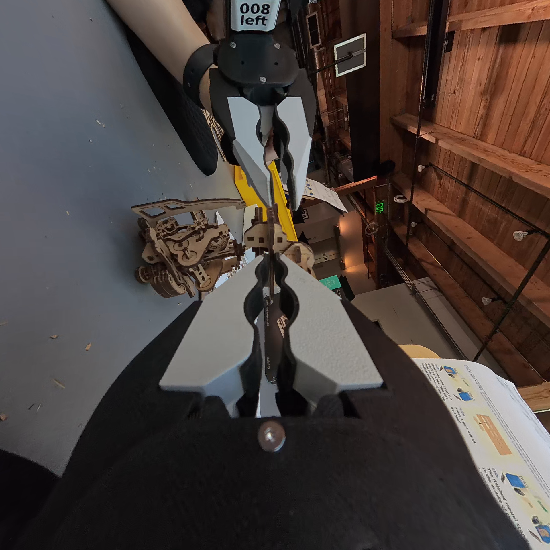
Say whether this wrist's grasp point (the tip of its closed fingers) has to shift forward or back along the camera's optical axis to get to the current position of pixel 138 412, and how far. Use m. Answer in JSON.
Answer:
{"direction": "back", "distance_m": 0.095}

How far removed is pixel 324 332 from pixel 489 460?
0.519m

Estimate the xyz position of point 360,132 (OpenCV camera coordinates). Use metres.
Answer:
(1.745, -2.914, 4.709)

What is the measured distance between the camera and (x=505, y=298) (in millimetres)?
3386

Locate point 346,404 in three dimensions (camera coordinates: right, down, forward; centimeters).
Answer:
(1.9, 3.4, 6.0)

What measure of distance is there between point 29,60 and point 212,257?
156mm

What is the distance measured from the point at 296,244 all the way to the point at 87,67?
222 mm

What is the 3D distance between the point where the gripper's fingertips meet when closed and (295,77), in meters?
0.175

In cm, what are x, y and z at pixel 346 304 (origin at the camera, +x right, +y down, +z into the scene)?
(2.9, 1.2, 9.4)

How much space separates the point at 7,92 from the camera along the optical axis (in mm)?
120

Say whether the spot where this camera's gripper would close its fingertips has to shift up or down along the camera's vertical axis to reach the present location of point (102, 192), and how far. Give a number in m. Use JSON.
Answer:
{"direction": "up", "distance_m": 0.045}

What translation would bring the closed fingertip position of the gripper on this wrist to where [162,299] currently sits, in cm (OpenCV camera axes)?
(-9.2, 3.4, 3.9)

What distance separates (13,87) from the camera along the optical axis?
0.124 metres

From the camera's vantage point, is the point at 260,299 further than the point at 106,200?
No

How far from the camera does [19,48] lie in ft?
0.438

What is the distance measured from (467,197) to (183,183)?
4666 mm

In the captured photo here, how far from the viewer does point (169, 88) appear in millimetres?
292

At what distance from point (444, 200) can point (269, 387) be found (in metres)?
5.103

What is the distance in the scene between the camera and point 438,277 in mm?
4649

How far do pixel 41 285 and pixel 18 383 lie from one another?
4.4 cm

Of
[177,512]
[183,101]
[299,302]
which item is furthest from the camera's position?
[183,101]

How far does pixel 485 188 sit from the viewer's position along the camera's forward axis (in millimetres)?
3230

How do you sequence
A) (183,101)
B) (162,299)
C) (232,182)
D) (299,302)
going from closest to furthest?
(299,302)
(162,299)
(183,101)
(232,182)

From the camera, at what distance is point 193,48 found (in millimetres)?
257

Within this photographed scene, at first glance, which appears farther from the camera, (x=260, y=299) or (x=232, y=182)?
(x=232, y=182)

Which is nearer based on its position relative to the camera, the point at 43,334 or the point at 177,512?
the point at 177,512

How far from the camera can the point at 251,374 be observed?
0.243 ft
